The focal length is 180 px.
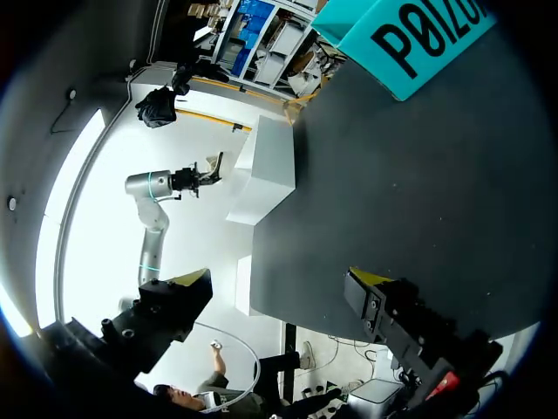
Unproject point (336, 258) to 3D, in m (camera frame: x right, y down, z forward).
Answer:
(0.108, 0.098, 0.333)

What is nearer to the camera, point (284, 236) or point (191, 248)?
point (284, 236)

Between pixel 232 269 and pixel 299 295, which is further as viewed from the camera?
pixel 232 269

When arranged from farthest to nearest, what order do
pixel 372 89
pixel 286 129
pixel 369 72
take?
pixel 286 129
pixel 372 89
pixel 369 72

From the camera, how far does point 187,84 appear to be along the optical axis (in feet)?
5.087

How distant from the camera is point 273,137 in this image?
600 mm

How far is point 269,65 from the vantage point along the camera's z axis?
5.596 ft

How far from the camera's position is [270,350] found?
1.465 metres

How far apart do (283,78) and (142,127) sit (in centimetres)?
203.8

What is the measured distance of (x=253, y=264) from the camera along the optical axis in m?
0.776

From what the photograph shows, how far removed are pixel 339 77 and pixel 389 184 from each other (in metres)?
0.389

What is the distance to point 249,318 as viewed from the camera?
1.503m

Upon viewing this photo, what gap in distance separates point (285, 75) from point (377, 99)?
2.581m

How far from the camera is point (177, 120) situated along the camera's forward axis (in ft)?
5.746

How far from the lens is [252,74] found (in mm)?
2095

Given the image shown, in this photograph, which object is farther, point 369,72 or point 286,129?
point 286,129

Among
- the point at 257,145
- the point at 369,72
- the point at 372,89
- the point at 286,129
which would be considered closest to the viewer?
the point at 369,72

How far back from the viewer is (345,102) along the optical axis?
0.386 meters

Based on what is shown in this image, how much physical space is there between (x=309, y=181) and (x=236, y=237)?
1348 millimetres

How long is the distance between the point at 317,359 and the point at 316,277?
153.3 centimetres

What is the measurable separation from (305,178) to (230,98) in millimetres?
2036

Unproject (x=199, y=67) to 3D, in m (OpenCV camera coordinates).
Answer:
(-0.893, -1.545, 1.438)

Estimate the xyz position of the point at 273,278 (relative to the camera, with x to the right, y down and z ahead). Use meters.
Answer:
(-0.022, 0.229, 0.568)
